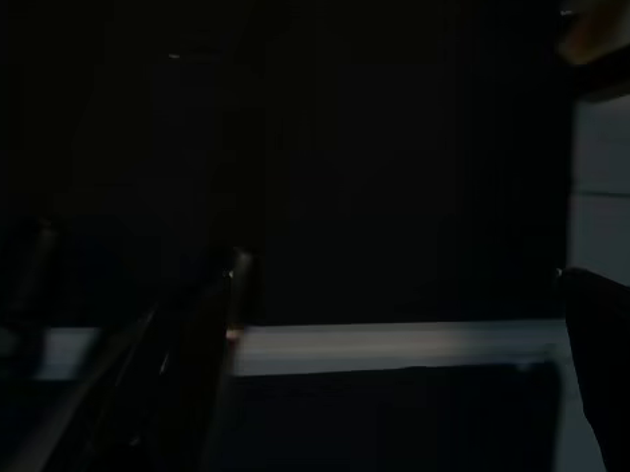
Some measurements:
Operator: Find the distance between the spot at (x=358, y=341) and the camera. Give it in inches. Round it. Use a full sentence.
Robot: From the viewpoint of this photo, the spot at (x=358, y=341) is 27in away.
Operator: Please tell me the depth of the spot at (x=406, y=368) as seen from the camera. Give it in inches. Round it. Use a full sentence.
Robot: The spot at (x=406, y=368) lies at roughly 27in from the camera.
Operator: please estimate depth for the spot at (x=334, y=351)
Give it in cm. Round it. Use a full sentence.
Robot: From the lens, the spot at (x=334, y=351) is about 67cm away.
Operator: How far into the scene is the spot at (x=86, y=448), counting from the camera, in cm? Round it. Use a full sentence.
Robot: From where the picture was taken, the spot at (x=86, y=448) is about 7cm away.
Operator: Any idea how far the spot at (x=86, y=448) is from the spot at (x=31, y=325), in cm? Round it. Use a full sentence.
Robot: The actual distance between the spot at (x=86, y=448) and the spot at (x=31, y=325) is close to 64cm.
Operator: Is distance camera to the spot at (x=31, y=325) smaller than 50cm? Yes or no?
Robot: No
